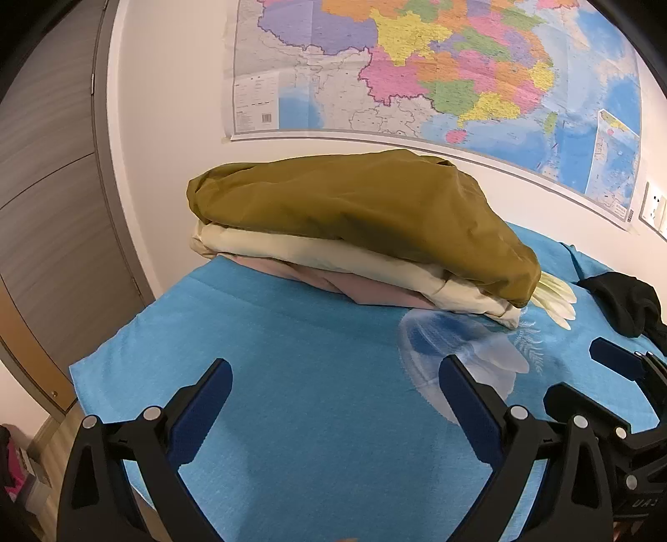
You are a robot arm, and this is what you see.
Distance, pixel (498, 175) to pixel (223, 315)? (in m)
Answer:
0.479 m
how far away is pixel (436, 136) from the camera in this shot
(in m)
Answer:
0.372 m
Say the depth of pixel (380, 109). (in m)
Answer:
0.381 m
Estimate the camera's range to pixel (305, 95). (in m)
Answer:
0.411 m
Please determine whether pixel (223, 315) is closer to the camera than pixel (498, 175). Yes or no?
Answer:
yes
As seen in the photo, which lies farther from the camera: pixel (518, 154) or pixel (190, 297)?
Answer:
pixel (518, 154)
